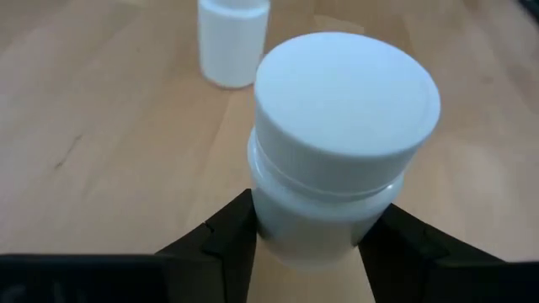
(1) Which word wrongly describes where the bottle at 232,19 is relative to the white cap at 347,96, left or right?
Solution: right
(2) In a horizontally flipped copy of this image, which side of the white cap at 347,96 would the bottle at 232,19 be on, right or left?
Solution: right
